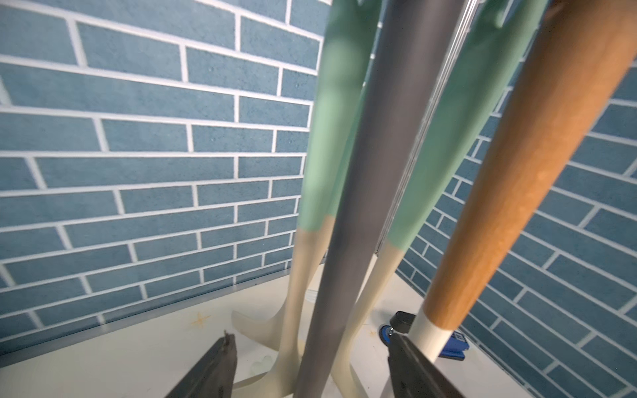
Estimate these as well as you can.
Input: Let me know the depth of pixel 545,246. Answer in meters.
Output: Approximately 0.386 meters.
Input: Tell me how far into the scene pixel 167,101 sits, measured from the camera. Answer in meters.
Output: Approximately 0.264 meters.
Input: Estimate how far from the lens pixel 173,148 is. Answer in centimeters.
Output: Approximately 29.1 centimeters.
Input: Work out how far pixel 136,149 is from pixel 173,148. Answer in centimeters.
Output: Approximately 3.8 centimeters.
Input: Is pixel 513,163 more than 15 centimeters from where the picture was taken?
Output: No.
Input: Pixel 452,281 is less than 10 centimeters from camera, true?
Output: Yes.
